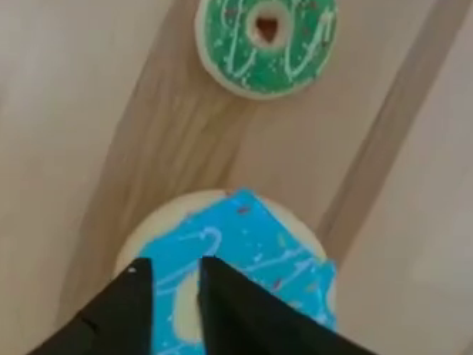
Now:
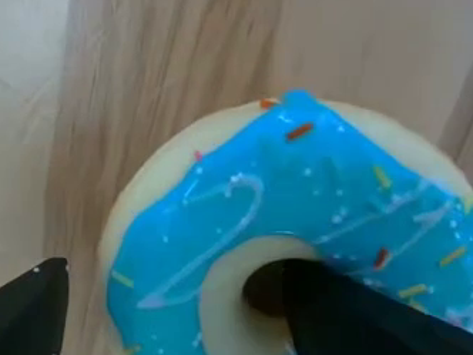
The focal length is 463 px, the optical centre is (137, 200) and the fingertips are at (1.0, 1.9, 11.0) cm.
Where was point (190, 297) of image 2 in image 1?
[170, 291]
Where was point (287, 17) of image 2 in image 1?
[243, 146]
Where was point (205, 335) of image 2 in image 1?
[174, 316]
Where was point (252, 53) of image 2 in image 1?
[222, 160]
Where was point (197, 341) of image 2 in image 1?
[169, 318]
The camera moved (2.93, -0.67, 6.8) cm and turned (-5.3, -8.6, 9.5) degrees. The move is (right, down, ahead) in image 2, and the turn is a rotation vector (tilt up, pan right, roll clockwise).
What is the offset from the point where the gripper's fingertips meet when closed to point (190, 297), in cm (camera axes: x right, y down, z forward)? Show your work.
In image 1: (170, 291)
Lens distortion: small
Without the rotation = (170, 291) rotated by (5.3, 8.6, -9.5) degrees = (251, 236)
Shift in x = 251 − 190 = 61 px
Pixels from centre = 251 − 137 = 114 px
Depth = (focal length × move right − pixels from centre × move ahead) / shift = (463 × 2.93 − 114 × 6.8) / 61 = (1356.59 − 775.2) / 61 = 581.39 / 61 = 9.5 cm
Right of the camera = (x − centre x) × depth / focal length = (190 − 137) × 9.5 / 463 = 1.1 cm
Down from the camera = (y − centre y) × depth / focal length = (297 − 200) × 9.5 / 463 = 2.0 cm
From the fingertips = (right, down, depth) − fingertips = (1.1, 2.0, 9.5) − (1.0, 1.9, 11.0) = (0.1, 0.1, -1.5) cm
Between the fingers? yes
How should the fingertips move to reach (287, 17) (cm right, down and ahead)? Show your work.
In image 1: (243, 146)
Lens distortion: small
Without the rotation = (243, 146) rotated by (5.3, 8.6, -9.5) degrees = (307, 75)
Shift in y = 75 − 17 = 58 px
Pixels from centre = 75 − 200 = -125 px
Depth = (focal length × move down − pixels from centre × move ahead) / shift = (463 × (-0.67) − (-125) × 6.8) / 58 = (-310.21 − (-850)) / 58 = 539.79 / 58 = 9.3 cm
Right of the camera = (x − centre x) × depth / focal length = (287 − 137) × 9.3 / 463 = 3.0 cm
Down from the camera = (y − centre y) × depth / focal length = (17 − 200) × 9.3 / 463 = -3.7 cm
From the fingertips = (right, down, depth) − fingertips = (3.0, -3.7, 9.3) − (1.0, 1.9, 11.0) = (2.0, -5.6, -1.7) cm
Between the fingers? no
